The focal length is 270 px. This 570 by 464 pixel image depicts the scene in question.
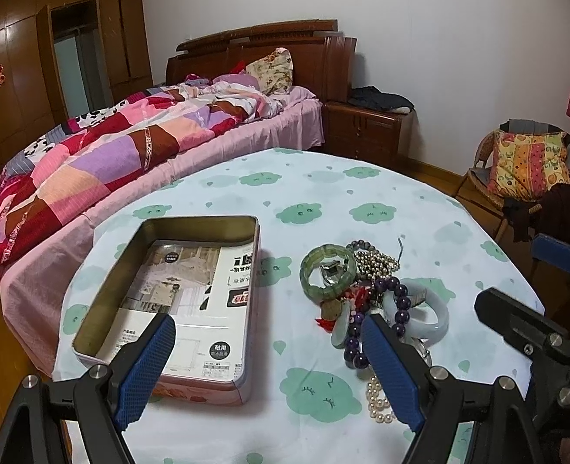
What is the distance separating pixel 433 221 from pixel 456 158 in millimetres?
1690

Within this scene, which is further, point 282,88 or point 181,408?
point 282,88

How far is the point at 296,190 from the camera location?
0.424 m

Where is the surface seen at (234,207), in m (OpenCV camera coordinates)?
(-0.075, -0.037, 0.398)

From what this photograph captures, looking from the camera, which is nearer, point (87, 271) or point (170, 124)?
point (87, 271)

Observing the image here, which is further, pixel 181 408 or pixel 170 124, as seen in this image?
pixel 170 124

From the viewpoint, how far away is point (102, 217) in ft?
2.326

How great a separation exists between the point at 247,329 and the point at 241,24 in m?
2.599

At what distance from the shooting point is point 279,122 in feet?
4.427

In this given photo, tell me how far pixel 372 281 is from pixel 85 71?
4.171 meters

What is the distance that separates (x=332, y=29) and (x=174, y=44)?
2.000 meters

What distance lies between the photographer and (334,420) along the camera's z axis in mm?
165

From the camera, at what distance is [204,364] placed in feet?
0.663

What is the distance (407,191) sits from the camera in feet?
1.344

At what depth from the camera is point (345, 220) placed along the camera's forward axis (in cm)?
36.6

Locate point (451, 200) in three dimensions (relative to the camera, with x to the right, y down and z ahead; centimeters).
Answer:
(29.0, -5.7, 40.0)

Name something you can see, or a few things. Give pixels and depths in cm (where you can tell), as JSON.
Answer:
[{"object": "open pink tin", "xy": [177, 292], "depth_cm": 26.9}, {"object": "green bangle", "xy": [328, 272]}, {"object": "pale bangle", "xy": [430, 314]}]

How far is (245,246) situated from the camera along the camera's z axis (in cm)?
32.3
